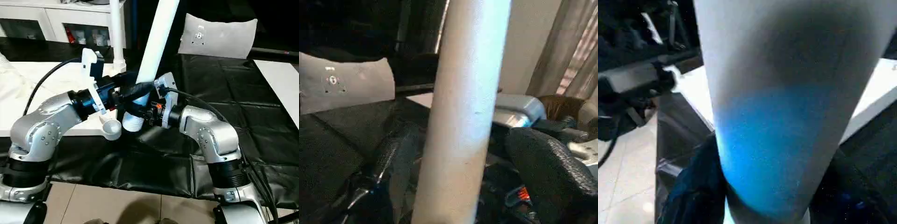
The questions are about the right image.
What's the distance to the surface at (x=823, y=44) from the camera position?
3.7 cm

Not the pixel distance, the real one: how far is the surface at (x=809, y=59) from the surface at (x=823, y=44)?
0.4 cm

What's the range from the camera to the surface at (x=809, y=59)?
3.9 cm

